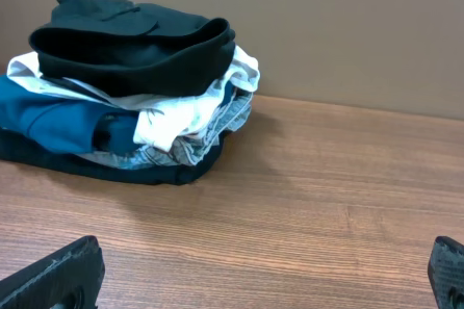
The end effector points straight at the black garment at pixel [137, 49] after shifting 122 mm left and 5 mm up.
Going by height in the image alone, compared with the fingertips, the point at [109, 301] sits lower.
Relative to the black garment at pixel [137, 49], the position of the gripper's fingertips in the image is lower.
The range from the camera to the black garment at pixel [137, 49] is 314 mm.
